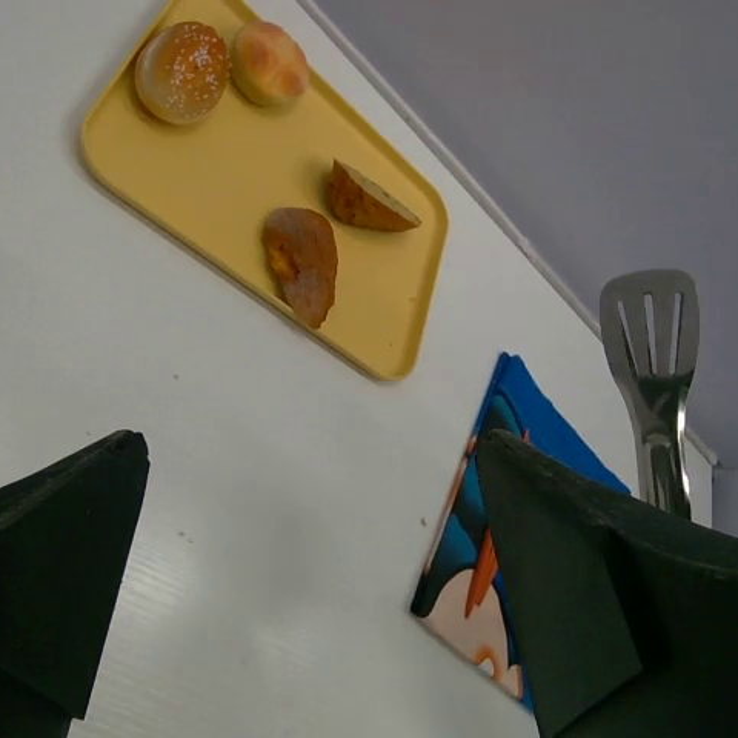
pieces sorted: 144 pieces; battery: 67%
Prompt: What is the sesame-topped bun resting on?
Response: A yellow tray

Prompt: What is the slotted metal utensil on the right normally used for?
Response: Flipping or lifting food

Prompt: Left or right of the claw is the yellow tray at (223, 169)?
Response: left

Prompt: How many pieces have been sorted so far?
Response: 144 pieces

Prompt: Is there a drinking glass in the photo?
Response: No, there isn't

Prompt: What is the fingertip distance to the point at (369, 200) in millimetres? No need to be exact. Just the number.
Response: 366

